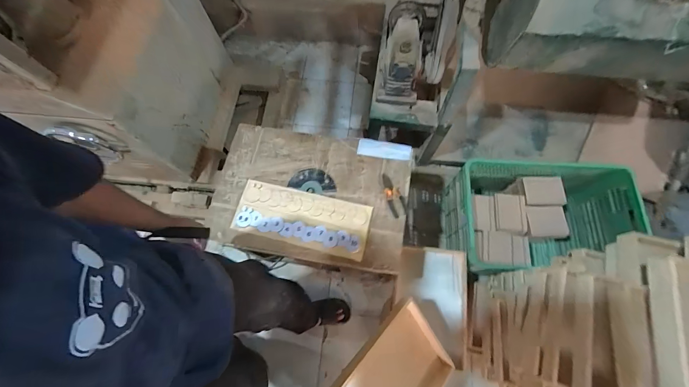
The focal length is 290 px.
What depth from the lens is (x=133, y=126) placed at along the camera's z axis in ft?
2.926

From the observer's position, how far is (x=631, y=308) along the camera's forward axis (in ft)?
1.606

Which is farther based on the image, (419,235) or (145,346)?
(419,235)

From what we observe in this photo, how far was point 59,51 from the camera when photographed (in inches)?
32.12

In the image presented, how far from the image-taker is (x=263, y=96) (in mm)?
1544

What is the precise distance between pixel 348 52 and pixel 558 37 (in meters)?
1.097

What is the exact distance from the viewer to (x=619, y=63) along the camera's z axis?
836mm

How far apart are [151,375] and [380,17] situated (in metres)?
1.683

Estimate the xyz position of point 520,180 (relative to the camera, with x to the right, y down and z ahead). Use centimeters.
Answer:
(71.0, -5.4, 117.2)

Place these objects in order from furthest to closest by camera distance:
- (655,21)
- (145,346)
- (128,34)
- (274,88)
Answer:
(274,88) > (128,34) > (655,21) > (145,346)

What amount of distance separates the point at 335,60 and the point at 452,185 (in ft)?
3.112

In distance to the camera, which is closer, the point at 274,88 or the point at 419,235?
the point at 419,235

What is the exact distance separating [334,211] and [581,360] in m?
0.628

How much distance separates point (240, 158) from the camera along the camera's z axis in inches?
37.32

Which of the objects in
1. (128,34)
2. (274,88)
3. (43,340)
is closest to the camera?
(43,340)

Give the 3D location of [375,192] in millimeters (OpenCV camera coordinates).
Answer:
(96, -5, 895)

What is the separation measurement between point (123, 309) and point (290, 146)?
73.7 centimetres

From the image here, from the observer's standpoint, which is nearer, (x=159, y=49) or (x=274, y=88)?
(x=159, y=49)

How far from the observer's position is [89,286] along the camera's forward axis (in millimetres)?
236

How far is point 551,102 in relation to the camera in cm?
144.4

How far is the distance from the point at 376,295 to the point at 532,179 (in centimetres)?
78.9

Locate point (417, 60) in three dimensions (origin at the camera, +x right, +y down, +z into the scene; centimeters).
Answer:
(23.0, -42.1, 91.4)

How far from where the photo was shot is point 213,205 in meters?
0.893
